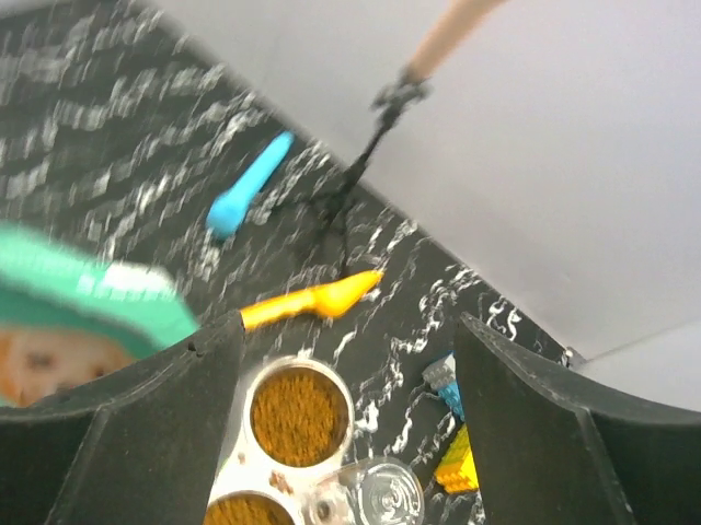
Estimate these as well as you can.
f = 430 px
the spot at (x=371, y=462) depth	35.0 centimetres
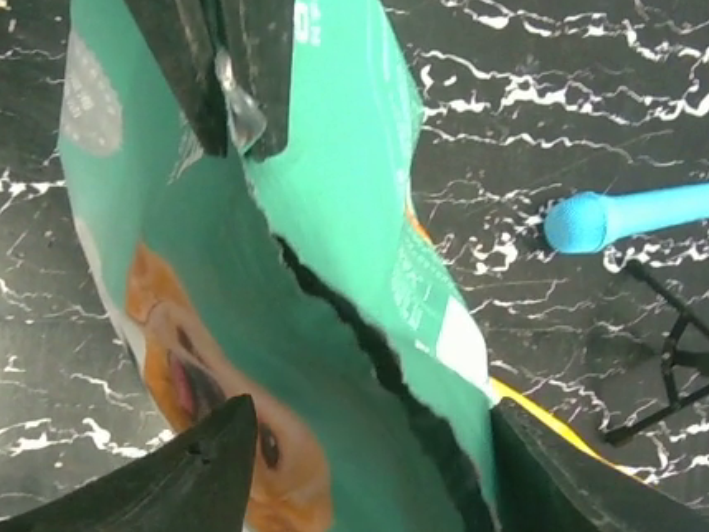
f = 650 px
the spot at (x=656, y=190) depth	55.7 centimetres
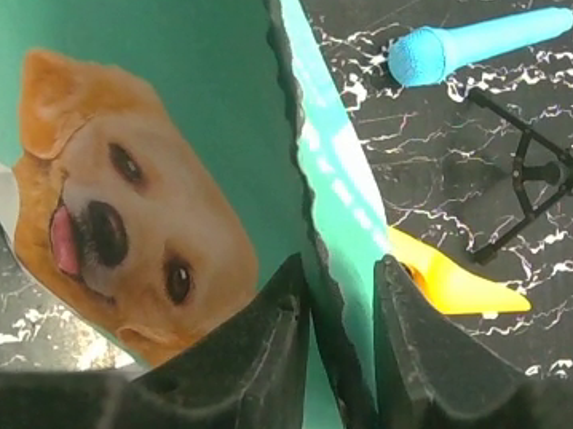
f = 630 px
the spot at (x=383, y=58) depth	53.6 centimetres
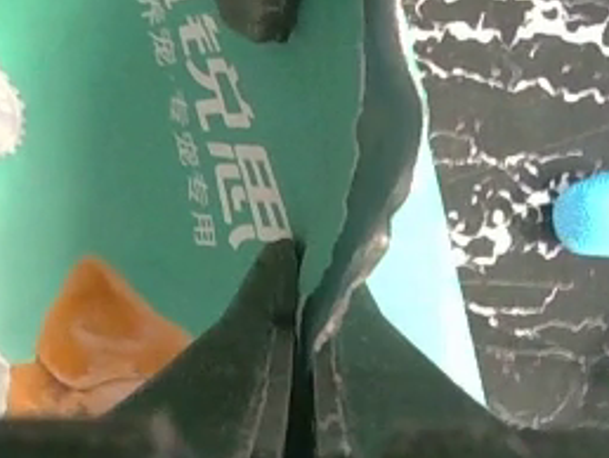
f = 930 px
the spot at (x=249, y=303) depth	11.4 centimetres
